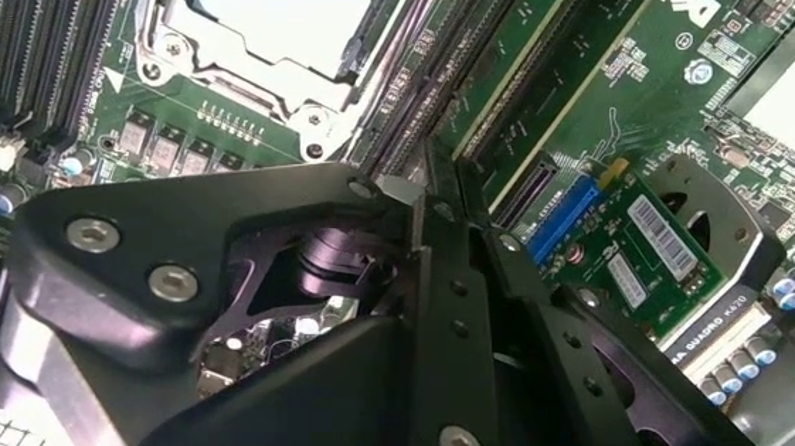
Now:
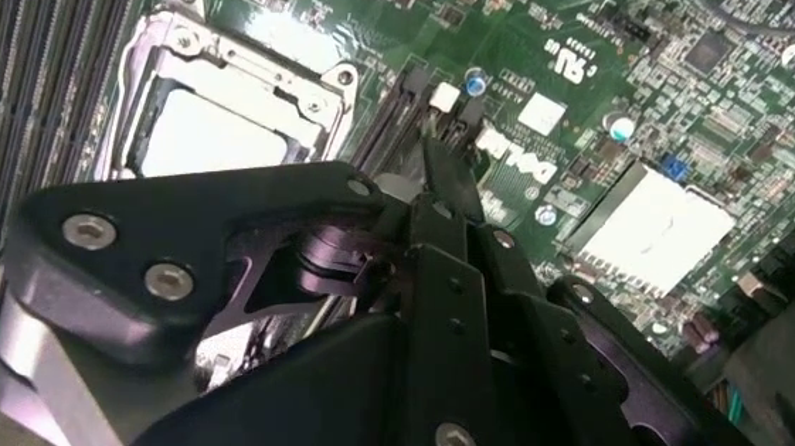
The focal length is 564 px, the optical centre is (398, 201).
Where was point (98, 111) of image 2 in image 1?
out of view
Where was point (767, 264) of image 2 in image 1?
out of view
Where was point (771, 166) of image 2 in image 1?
out of view
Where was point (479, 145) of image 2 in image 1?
out of view
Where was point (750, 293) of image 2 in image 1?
out of view
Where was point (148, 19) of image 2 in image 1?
out of view
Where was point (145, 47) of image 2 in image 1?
out of view
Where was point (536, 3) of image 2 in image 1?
out of view
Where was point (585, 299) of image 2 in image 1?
on the gripper
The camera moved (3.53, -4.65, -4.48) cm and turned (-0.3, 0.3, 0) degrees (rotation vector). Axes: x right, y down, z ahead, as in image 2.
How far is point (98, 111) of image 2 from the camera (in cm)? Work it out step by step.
Match in image 1: out of view, so can't triangulate
Depth: about 19.6 cm
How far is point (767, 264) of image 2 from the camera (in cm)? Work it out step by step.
Match in image 1: out of view, so can't triangulate
Depth: about 22.7 cm
